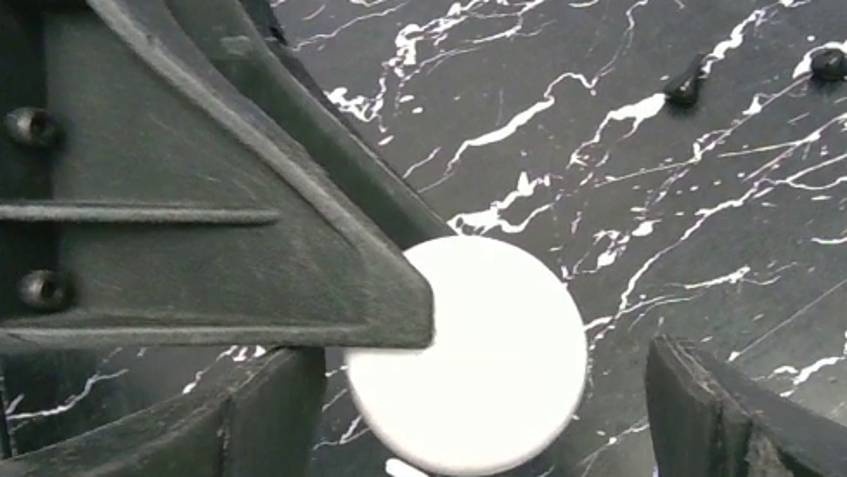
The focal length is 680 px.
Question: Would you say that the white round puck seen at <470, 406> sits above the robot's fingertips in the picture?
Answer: No.

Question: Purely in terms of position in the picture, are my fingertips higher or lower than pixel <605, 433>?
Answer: The fingertips are higher in the picture.

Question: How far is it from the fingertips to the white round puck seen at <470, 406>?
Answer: Around 1.9 cm, I'd say.

